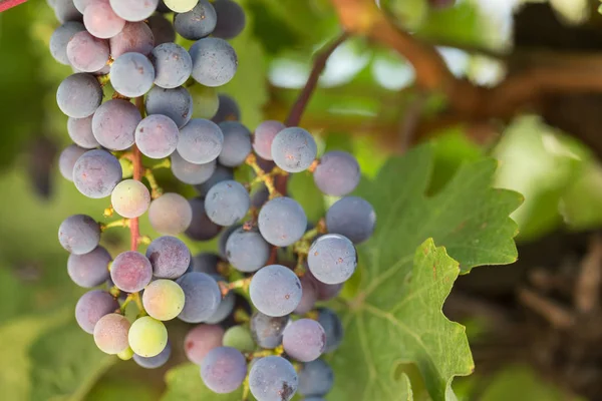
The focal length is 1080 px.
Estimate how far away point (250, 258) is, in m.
0.299
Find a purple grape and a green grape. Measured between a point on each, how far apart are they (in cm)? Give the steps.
Purple grape: at (275, 291), depth ≈ 28.6 cm
Green grape: at (163, 299), depth ≈ 28.0 cm
Offset in the image plane ≈ 2.9 cm
Depth offset = 28.6 - 28.0 = 0.6 cm
Total distance = sqrt(offset in the image plane^2 + depth offset^2) = sqrt(2.9^2 + 0.6^2) = 3.0 cm
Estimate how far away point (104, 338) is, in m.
0.282
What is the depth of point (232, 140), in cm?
30.6
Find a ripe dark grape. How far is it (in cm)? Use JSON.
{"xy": [199, 297], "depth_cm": 28.9}
